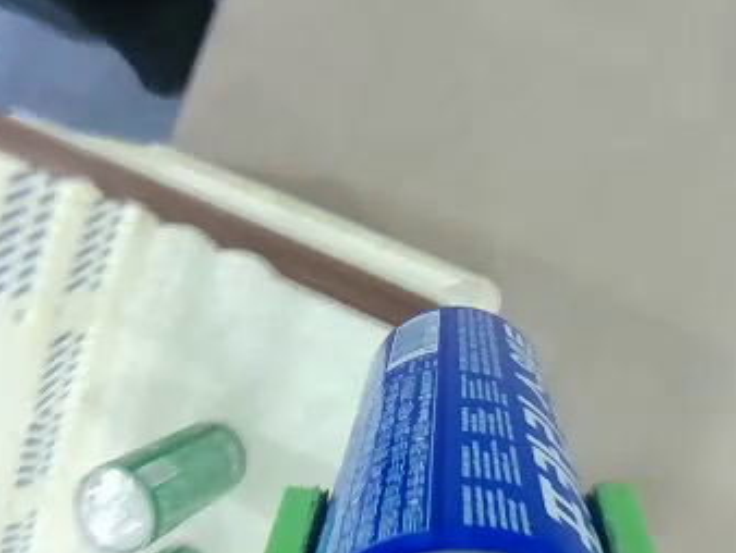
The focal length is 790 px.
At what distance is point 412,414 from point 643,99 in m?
0.366

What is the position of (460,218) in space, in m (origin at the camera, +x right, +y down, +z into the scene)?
(0.056, -0.035, 0.477)

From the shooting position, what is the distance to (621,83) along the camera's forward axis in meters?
0.450

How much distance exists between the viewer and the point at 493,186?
1.548ft

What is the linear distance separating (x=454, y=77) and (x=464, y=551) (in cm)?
41.0

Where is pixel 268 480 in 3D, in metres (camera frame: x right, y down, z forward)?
(-0.067, 0.136, 0.515)

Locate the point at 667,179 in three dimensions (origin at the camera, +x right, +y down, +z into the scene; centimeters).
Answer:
(17.8, -5.9, 44.7)

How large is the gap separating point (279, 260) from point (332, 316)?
0.211m

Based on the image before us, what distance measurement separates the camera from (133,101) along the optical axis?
4.884 feet

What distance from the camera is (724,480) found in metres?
0.447

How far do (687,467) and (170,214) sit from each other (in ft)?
1.129

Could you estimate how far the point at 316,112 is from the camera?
0.495m

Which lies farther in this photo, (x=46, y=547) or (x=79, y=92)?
(x=79, y=92)

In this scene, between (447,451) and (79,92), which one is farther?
(79,92)

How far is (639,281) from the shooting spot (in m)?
0.455

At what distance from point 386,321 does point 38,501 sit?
0.380 meters

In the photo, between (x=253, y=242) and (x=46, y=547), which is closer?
(x=253, y=242)

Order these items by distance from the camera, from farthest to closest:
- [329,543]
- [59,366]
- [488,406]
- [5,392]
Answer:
[59,366], [5,392], [488,406], [329,543]

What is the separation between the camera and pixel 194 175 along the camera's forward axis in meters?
0.494

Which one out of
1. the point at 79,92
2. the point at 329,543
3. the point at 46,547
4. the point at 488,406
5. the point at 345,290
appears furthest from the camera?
the point at 79,92

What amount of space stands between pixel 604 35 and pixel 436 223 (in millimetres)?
155

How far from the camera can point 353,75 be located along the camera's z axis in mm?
488

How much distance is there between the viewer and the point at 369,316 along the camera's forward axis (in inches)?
11.16
